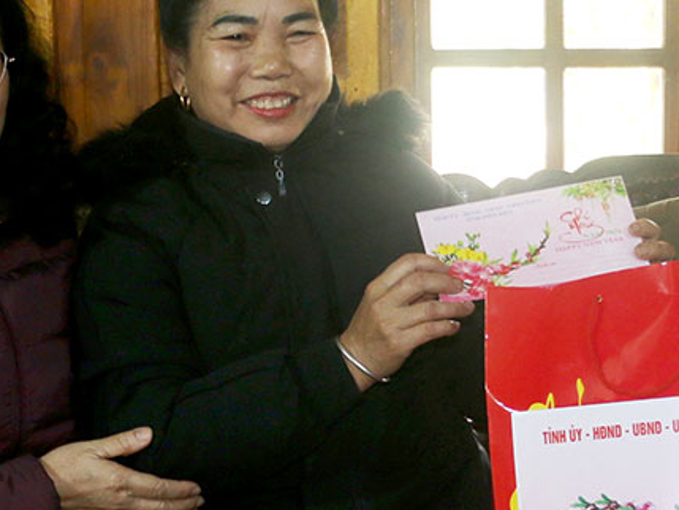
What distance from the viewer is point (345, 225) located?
5.49 feet

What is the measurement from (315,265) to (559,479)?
568 millimetres

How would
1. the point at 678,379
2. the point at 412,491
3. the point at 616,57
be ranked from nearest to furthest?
the point at 678,379 < the point at 412,491 < the point at 616,57

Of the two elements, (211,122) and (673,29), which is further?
(673,29)

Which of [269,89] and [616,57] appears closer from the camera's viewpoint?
[269,89]

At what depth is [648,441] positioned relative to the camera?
1175 millimetres

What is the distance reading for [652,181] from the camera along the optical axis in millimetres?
1956

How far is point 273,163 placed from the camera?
1655 millimetres

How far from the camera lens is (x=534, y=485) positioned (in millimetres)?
1158

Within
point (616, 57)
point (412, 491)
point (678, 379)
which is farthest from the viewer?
point (616, 57)

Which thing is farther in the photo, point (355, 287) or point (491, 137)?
point (491, 137)

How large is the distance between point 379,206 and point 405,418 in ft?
1.04

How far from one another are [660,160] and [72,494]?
112 centimetres

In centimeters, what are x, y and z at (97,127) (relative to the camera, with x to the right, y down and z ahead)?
(-50, -26, 247)

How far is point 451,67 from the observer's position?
8.43ft

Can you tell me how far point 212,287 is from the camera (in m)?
1.58

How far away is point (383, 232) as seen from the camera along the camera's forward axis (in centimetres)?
171

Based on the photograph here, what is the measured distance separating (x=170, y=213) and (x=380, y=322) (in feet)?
1.20

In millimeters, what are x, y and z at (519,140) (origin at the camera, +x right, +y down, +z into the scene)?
(401, -253, 2615)

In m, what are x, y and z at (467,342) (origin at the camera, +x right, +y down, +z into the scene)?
(0.19, 0.13, 1.75)

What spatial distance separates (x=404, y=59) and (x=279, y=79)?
907mm

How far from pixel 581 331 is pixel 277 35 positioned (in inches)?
26.3

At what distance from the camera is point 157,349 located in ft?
5.06
